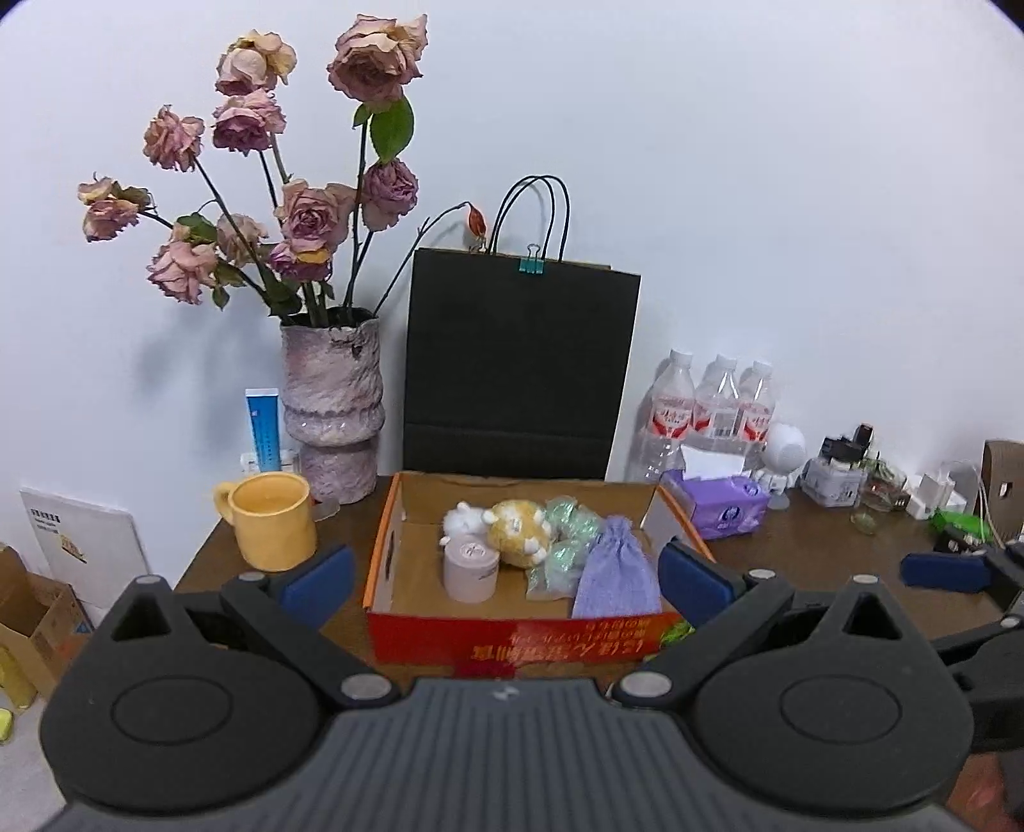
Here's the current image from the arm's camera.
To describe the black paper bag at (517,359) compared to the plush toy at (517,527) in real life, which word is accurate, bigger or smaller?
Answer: bigger
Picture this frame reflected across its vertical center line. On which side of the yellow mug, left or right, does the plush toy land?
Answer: left
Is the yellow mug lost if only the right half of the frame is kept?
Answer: yes
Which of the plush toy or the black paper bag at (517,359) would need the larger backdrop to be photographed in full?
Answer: the black paper bag
